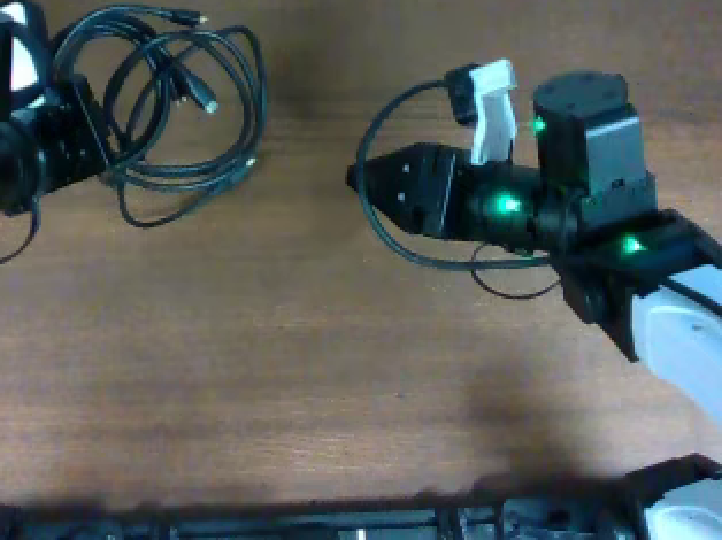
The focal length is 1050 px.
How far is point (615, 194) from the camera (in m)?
0.650
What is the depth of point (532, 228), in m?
0.713
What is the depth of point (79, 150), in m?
0.679
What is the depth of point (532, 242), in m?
0.712
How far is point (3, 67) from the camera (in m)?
0.591
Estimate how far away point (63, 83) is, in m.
0.673
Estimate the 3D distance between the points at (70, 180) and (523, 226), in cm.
30.5
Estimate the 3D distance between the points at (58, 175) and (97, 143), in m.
0.034
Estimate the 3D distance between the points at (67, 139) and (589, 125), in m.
0.325
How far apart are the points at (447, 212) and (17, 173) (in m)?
0.290
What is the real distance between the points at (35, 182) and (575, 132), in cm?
33.4
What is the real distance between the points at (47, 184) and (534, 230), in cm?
32.6
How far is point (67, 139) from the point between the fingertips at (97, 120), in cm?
10.3
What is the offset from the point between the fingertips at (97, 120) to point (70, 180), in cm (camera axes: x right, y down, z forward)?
-0.4, 4.0, -9.6
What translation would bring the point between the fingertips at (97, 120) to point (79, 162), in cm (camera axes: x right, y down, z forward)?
0.3, 2.8, -10.1
